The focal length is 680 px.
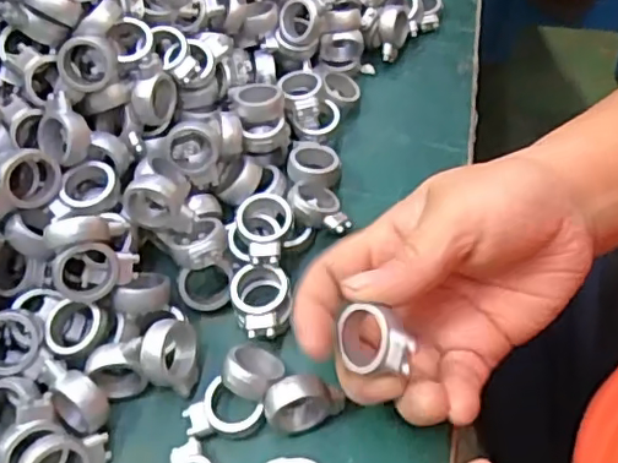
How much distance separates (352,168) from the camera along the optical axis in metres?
0.37

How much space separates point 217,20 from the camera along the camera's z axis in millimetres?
370

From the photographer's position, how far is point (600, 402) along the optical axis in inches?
13.02

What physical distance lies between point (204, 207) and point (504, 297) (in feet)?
0.48

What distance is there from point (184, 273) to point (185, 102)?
0.311 ft

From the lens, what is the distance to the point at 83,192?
1.110ft

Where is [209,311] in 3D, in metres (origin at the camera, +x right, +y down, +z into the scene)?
(-0.045, 0.035, 0.327)

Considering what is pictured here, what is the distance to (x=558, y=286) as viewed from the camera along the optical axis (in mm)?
278

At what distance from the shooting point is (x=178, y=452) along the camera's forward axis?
292 millimetres

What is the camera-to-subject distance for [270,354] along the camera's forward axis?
309 mm

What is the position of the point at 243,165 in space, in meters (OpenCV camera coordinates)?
(-0.033, -0.036, 0.354)

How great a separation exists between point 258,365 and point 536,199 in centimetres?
13.6

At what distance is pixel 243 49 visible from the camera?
39.5 cm

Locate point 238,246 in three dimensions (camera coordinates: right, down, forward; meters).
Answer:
(-0.033, 0.005, 0.334)

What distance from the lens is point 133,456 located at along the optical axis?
0.983 feet

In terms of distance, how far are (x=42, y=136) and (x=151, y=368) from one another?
122 millimetres
